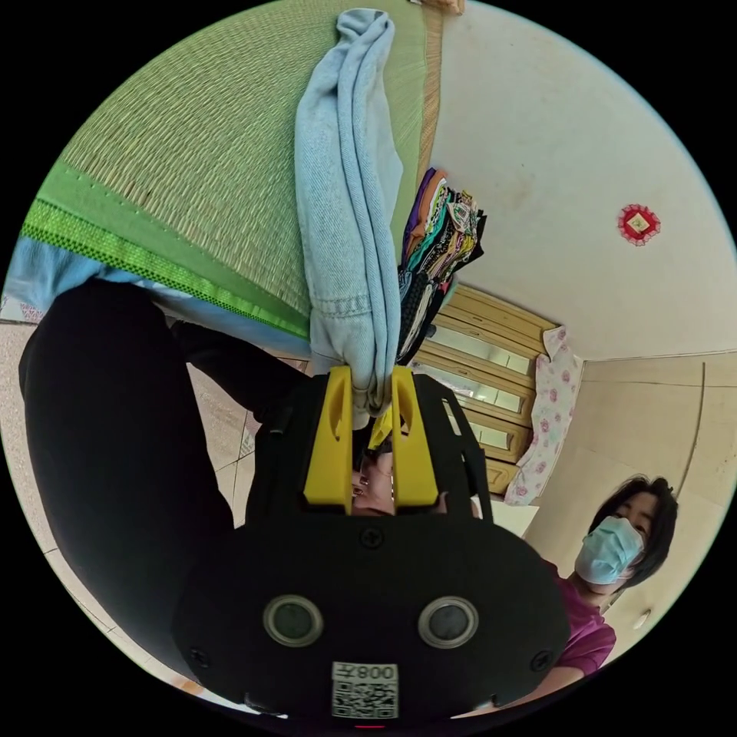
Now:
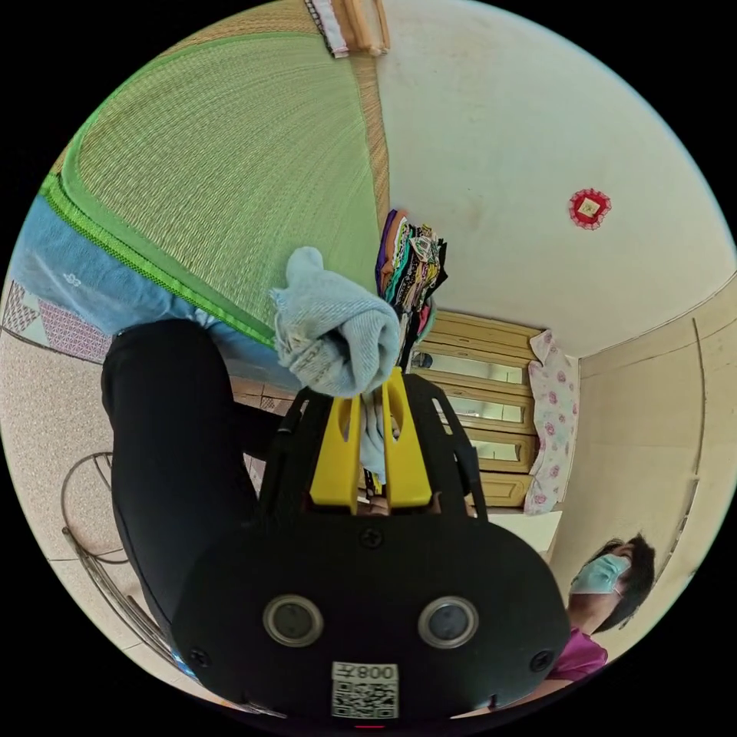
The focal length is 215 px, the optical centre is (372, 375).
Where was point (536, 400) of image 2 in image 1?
[537, 394]
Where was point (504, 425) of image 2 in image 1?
[500, 412]
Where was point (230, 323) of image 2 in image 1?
[225, 304]
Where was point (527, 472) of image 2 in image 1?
[515, 463]
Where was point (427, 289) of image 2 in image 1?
[458, 261]
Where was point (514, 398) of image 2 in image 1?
[516, 388]
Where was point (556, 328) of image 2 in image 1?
[571, 327]
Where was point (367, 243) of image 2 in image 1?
[404, 199]
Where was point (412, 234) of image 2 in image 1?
[450, 199]
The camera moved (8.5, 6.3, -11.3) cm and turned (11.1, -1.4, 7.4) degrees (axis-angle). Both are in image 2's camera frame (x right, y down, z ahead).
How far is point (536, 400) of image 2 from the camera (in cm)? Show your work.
In image 1: (537, 394)
Lens distortion: too large to triangulate
Estimated depth ≈ 200.6 cm
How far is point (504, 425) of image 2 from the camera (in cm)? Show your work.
In image 1: (500, 412)
Lens distortion: too large to triangulate
Estimated depth ≈ 211.8 cm
